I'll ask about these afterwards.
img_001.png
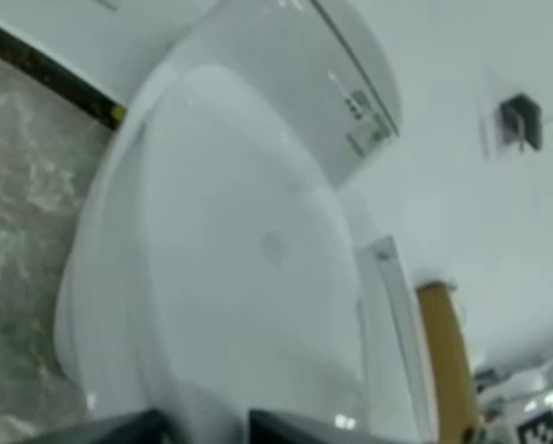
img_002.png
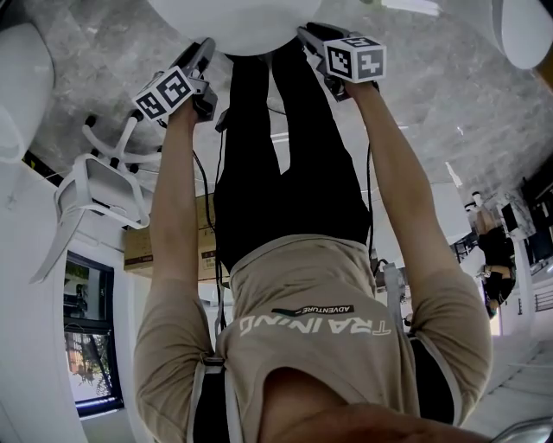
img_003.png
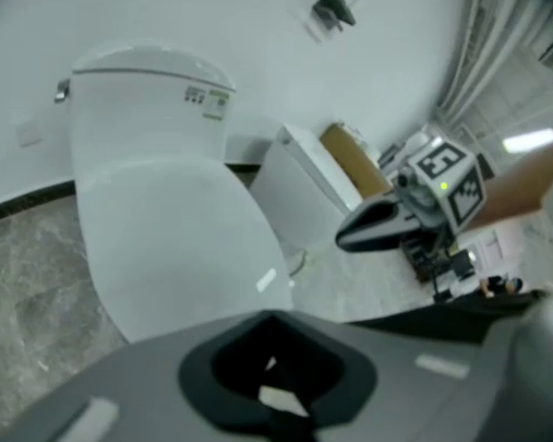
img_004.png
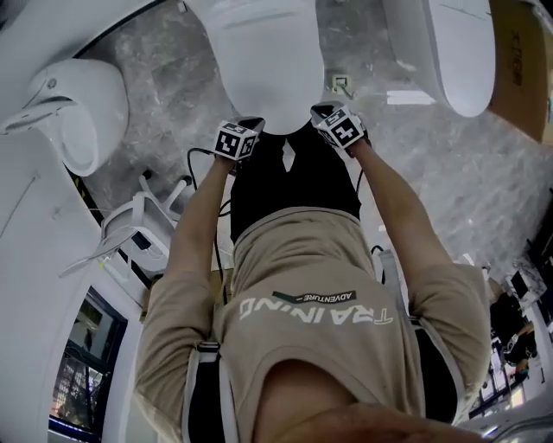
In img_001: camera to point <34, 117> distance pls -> 51.8 cm.
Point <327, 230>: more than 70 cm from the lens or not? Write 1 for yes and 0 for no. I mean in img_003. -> 1
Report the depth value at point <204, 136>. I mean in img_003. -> 39.7 cm.
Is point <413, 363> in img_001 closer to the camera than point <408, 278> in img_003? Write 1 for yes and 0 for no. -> 1
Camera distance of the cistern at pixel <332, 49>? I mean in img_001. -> 41.0 cm.
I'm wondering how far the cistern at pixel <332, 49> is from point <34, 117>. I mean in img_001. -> 70.4 cm.
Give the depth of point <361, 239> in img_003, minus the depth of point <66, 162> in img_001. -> -36.5 cm.
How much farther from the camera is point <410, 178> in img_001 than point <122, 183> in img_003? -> 72.1 cm.
